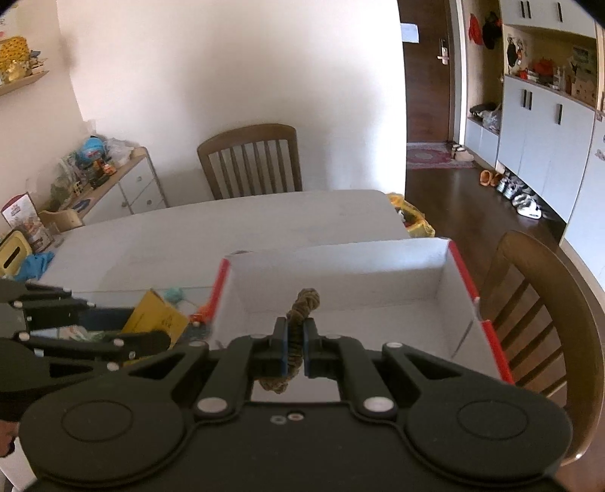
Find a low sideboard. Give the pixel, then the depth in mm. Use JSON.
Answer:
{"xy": [125, 186], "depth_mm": 1056}

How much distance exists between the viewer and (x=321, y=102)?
3.628ft

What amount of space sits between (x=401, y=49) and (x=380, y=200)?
2.909ft

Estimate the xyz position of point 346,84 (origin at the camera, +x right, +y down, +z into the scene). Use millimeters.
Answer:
(216, -755, 1043)

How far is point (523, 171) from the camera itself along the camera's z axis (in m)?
1.595

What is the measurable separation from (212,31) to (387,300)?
124.2 centimetres

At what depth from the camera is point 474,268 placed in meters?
1.370

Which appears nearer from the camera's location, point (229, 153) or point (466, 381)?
point (466, 381)

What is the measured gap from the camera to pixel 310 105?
1.114m

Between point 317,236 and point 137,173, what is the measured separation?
1082 millimetres

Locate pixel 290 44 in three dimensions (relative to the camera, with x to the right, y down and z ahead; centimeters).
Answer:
(-2.9, -89.7, 92.7)

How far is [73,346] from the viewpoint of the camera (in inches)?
4.32

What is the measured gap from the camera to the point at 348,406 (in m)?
0.058

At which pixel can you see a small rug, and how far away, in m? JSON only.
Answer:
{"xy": [434, 158], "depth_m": 2.403}

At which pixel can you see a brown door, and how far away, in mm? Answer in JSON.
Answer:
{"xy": [427, 68], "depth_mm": 2122}

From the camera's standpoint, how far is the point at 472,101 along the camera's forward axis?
2.131 metres

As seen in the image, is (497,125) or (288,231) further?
(497,125)

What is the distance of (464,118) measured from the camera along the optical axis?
2266 mm

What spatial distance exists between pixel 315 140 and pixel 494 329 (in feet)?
3.519

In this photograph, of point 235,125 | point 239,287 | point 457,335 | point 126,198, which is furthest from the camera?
point 235,125
